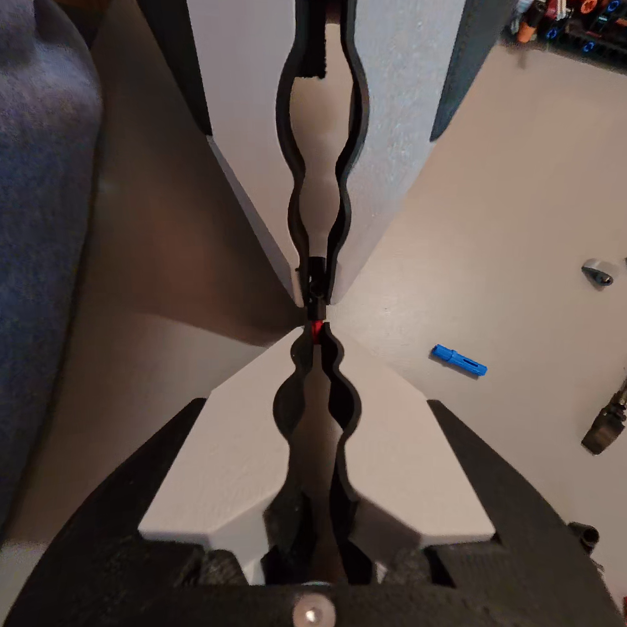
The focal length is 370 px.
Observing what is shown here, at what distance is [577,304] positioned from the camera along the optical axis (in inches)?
7.07

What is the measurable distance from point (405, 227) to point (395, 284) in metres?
0.031

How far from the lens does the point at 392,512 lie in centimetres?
6.2

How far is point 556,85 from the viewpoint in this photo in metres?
0.236

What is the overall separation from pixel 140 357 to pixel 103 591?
10.4cm

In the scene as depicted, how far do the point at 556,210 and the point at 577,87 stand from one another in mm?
92

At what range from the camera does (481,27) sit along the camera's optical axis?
0.095m

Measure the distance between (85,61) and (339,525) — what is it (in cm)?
21.2

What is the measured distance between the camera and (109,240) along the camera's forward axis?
16.3 cm

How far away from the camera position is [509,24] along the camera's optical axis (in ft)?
0.820

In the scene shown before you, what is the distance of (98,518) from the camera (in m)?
0.061

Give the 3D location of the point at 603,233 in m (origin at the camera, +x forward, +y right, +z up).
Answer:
(0.198, 0.152, 0.039)

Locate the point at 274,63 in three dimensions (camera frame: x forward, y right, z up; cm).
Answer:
(9.9, -0.9, 5.9)

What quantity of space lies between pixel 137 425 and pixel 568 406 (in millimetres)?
182

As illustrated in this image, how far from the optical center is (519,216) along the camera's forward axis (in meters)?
0.196

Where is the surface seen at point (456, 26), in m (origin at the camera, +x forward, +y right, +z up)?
(0.095, 0.033, 0.065)

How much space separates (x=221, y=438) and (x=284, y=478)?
0.018 meters

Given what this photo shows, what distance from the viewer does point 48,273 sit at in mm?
125
